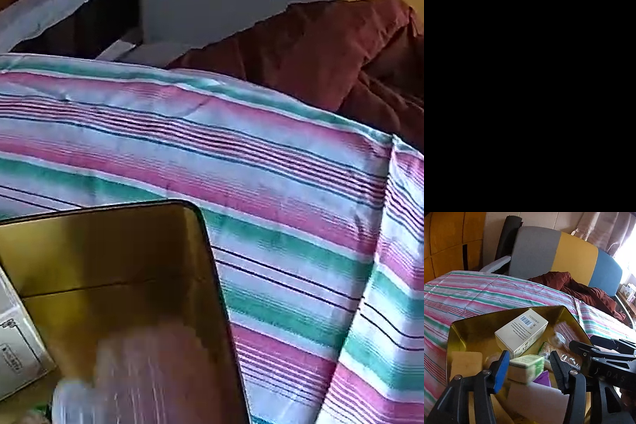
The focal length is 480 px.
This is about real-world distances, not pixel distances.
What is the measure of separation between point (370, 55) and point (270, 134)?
0.577 ft

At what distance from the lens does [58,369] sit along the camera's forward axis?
0.195m

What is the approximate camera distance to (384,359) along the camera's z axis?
21.2 cm

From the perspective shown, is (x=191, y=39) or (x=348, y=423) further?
(x=191, y=39)

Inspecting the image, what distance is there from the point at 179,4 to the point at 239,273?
0.738 meters

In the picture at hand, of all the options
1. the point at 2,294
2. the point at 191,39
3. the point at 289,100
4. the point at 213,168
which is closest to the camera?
the point at 2,294

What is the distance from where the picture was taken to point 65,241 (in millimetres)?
203

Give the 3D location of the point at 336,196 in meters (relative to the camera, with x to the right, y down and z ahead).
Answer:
(0.074, -0.012, 0.281)

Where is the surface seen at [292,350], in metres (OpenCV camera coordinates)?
(0.037, 0.060, 0.207)

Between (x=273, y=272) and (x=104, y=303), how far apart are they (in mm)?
85

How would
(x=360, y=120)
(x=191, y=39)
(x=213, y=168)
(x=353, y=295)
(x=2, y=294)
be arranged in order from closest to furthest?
1. (x=2, y=294)
2. (x=353, y=295)
3. (x=213, y=168)
4. (x=360, y=120)
5. (x=191, y=39)

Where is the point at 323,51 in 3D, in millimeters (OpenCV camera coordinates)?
(106, -150, 419)

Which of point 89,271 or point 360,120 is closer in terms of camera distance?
point 89,271

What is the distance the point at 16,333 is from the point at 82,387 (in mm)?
33

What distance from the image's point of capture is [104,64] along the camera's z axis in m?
0.407

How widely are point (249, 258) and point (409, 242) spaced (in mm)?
101

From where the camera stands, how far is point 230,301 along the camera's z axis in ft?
0.737

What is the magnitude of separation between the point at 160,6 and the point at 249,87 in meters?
0.571

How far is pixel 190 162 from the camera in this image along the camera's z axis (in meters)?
0.303

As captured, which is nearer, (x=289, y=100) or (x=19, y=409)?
(x=19, y=409)

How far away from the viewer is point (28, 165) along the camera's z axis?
12.10 inches

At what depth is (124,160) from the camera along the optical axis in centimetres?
30.4

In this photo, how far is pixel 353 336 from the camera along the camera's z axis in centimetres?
21.1
